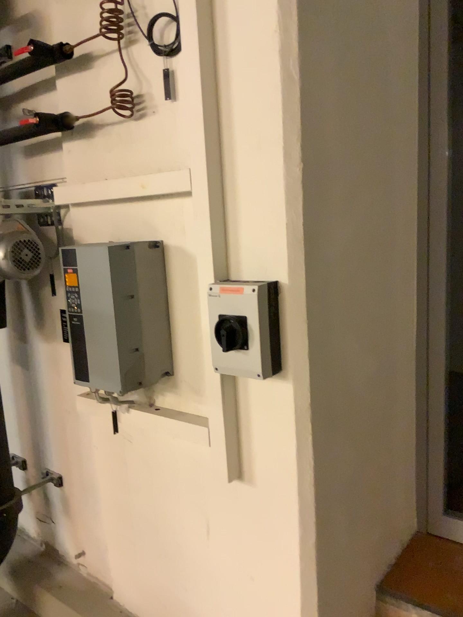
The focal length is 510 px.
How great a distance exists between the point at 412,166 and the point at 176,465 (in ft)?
4.21

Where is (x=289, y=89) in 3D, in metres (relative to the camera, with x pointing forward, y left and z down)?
(1.19, -0.14, -0.49)

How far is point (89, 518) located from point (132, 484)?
1.47ft

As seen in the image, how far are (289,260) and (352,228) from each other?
12.2 inches

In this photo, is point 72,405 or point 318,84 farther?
point 72,405

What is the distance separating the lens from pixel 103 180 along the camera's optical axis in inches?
63.0

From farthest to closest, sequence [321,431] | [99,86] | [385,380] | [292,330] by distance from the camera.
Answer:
[385,380], [99,86], [321,431], [292,330]

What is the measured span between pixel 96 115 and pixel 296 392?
104cm

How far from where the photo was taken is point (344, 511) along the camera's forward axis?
1.51m

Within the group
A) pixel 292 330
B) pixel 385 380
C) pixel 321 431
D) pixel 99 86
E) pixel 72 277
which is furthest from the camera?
pixel 72 277

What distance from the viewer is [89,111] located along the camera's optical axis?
162 cm

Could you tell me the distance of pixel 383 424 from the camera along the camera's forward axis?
1.71m

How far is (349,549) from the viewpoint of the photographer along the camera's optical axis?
1556mm

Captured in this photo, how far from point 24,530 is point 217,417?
4.61 feet

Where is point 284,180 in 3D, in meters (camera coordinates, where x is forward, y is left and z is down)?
(1.22, -0.13, -0.29)

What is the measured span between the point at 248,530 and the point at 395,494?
66cm

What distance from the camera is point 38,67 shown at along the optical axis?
1539 mm

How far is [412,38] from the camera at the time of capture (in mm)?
1687

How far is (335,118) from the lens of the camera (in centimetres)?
135

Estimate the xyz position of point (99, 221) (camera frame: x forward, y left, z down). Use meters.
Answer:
(1.67, 0.43, -0.26)

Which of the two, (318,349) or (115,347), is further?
(115,347)

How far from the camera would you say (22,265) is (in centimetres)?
159

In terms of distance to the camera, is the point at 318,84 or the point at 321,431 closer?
the point at 318,84
